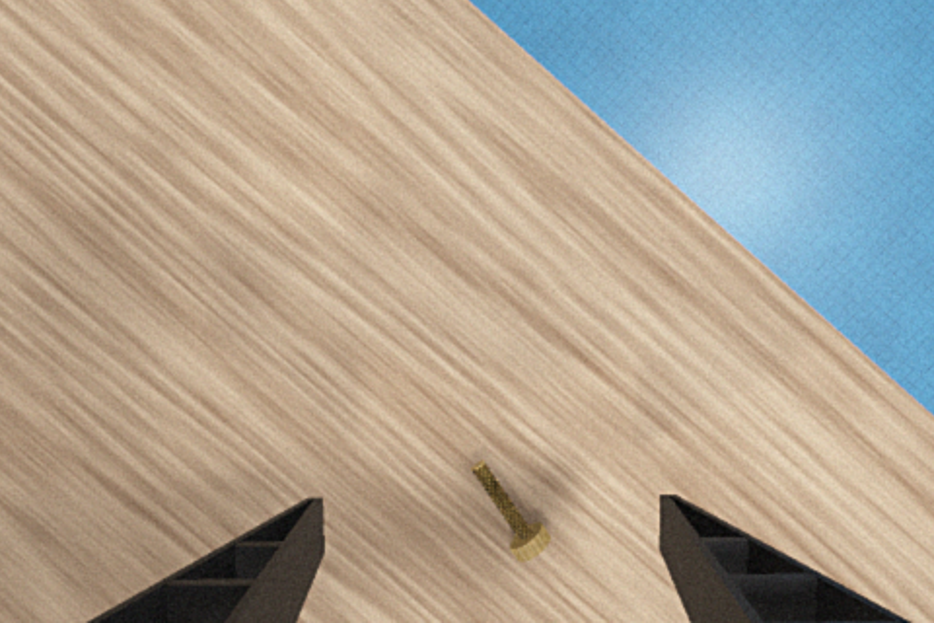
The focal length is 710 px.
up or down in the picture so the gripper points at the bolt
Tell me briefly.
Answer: Down, toward the bolt.
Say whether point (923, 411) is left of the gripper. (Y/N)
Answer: N
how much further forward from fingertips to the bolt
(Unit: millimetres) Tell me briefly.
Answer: Still 27mm.
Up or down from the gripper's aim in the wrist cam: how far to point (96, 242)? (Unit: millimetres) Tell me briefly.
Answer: Should be 53mm up.
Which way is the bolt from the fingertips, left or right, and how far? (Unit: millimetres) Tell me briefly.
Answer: 8mm to the right.
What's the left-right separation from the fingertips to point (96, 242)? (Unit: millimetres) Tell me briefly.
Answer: 97mm to the left or so.
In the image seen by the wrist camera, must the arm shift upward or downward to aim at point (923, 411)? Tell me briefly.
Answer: Up.
